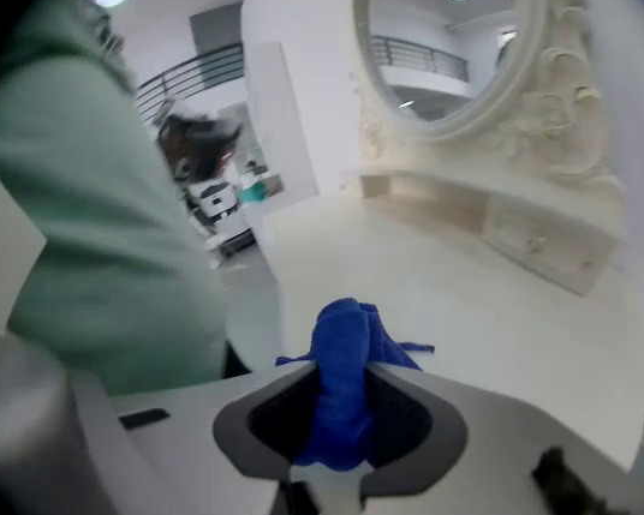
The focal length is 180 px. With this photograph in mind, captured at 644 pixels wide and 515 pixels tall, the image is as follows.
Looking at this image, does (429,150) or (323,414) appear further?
(429,150)

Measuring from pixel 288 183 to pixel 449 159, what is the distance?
125.5 cm

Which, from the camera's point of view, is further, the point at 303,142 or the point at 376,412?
the point at 303,142

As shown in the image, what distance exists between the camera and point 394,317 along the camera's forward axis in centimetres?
16.3

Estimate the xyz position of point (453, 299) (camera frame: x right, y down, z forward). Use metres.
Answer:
(0.137, 0.042, 0.157)

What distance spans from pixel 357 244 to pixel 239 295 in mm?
1736

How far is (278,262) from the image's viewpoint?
1.096 feet

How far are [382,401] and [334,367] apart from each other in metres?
0.032

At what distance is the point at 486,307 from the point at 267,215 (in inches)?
29.78

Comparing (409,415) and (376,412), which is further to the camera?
(376,412)

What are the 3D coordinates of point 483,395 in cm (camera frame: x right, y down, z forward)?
(6.3, 5.4, 4.3)

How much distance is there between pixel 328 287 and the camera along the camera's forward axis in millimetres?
232

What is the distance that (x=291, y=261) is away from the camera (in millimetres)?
323

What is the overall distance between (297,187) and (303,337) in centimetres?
142.4

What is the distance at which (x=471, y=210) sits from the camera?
12.19 inches

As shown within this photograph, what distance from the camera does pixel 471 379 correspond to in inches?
3.52

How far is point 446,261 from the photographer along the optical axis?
0.210 m

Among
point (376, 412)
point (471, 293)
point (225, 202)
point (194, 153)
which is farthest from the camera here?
point (225, 202)

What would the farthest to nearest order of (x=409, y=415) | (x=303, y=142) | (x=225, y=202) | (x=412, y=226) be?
1. (x=225, y=202)
2. (x=303, y=142)
3. (x=412, y=226)
4. (x=409, y=415)

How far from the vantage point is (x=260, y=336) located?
1.235 metres

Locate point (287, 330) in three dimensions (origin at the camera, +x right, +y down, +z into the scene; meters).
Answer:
(-0.038, 0.078, 0.185)

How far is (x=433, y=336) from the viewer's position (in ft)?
0.433

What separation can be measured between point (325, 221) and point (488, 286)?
1.243 ft
